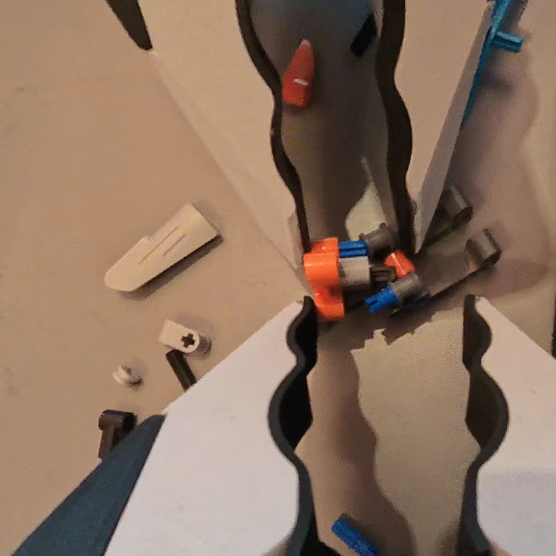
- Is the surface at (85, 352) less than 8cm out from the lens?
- no
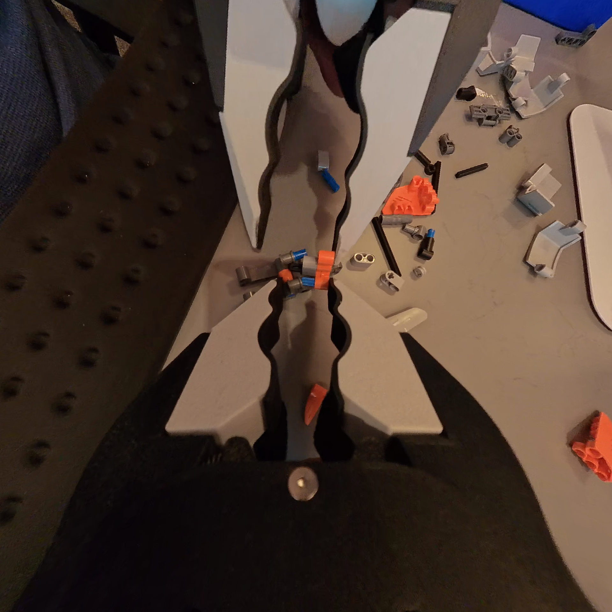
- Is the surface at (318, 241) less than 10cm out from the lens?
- no
